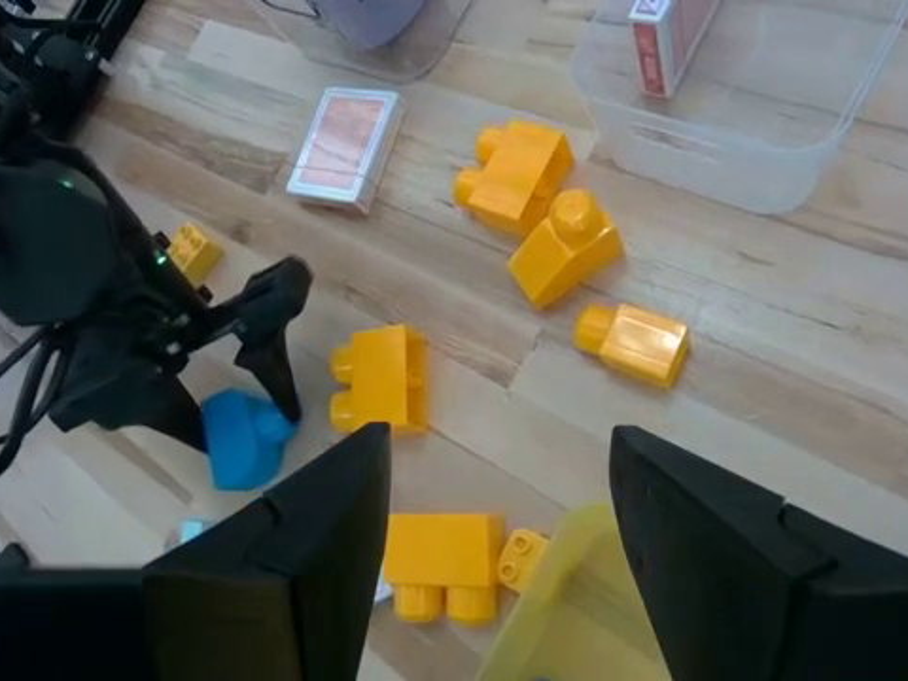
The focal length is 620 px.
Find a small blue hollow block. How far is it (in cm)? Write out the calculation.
Pixel: (248, 432)
Opposite edges: (249, 394), (249, 488)
Apparent span = 488 - 394 = 94 px
Physical span ≈ 6.2 cm
Distance = focal length * physical span / apparent span = 620 * 6.2 / 94 = 40.9 cm
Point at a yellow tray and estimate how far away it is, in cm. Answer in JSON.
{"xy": [577, 634], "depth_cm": 32.9}
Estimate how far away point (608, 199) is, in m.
0.388
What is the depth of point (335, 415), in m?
0.388
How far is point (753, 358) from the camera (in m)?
0.333
